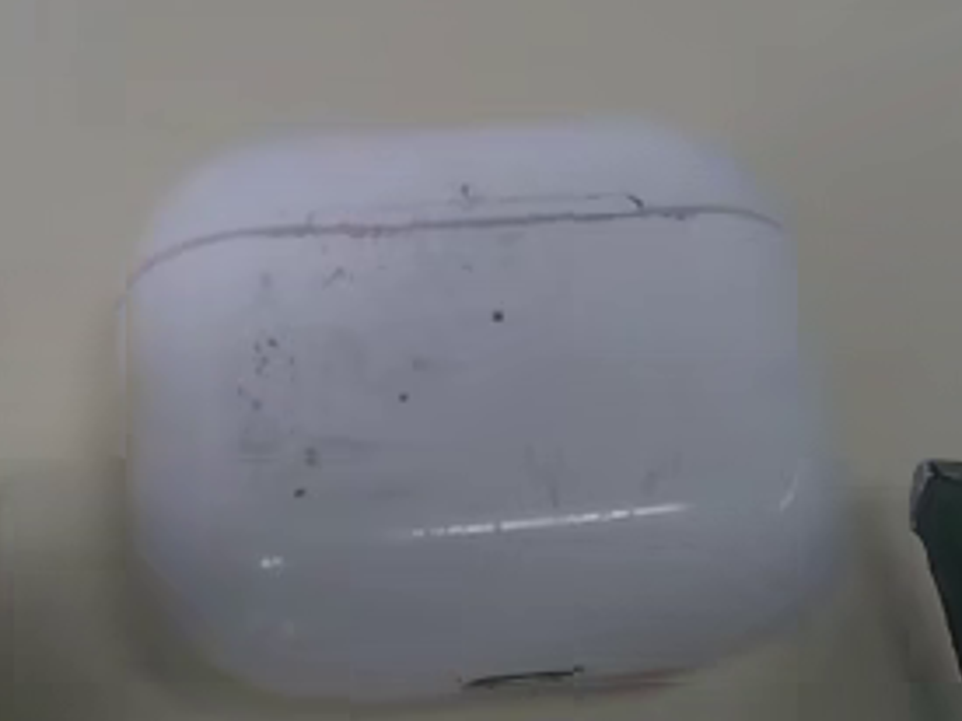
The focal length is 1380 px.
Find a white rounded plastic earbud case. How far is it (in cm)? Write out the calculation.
Pixel: (477, 421)
Opposite edges: (130, 427), (811, 396)
Size in pixels = sqrt((811 - 130)^2 + (427 - 396)^2) = 682 px
Real size: about 4.8 cm
Depth = focal length * real size / size in pixels = 1380 * 4.8 / 682 = 9.7 cm
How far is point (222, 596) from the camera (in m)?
0.091
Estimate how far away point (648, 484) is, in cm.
9.4
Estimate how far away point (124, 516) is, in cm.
10.2
